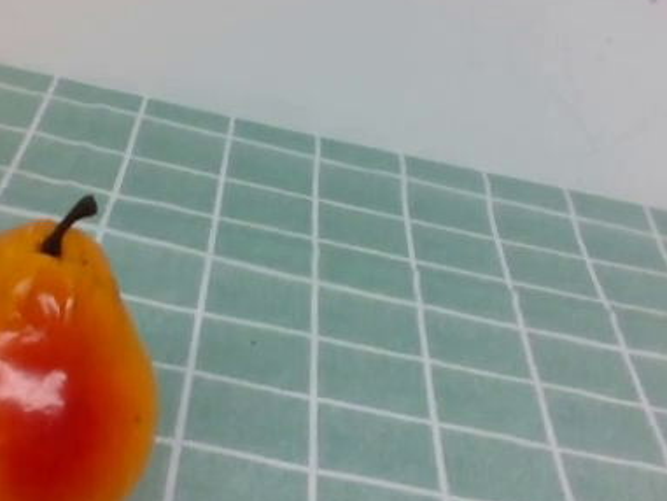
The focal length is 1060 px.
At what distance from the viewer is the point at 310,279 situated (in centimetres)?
49.8

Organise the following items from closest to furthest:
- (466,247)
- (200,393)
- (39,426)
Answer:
(39,426)
(200,393)
(466,247)

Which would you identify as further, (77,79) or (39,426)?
(77,79)

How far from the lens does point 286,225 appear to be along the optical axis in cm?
53.1

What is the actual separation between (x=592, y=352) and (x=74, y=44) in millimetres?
317

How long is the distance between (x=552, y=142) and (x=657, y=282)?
105mm

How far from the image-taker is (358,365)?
1.494 feet

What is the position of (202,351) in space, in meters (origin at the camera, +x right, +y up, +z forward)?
(-0.054, -0.041, 0.432)

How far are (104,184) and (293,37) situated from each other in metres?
0.144

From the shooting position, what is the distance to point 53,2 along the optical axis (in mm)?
567

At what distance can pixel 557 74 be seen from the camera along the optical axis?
0.615 m

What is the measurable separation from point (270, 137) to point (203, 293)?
16.2cm

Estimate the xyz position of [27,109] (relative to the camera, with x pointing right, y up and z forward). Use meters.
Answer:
(-0.159, 0.073, 0.549)

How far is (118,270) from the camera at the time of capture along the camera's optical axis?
1.503ft

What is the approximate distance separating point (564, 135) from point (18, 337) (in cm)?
42.0

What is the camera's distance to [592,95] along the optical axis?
624 millimetres

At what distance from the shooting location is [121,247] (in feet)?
1.556

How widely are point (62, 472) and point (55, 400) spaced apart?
0.021 metres

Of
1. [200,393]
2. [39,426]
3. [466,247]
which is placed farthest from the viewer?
[466,247]

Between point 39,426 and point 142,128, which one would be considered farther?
point 142,128

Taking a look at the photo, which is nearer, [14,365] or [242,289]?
[14,365]

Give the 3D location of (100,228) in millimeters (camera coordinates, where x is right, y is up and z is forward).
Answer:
(-106, 10, 482)

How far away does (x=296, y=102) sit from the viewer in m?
0.611
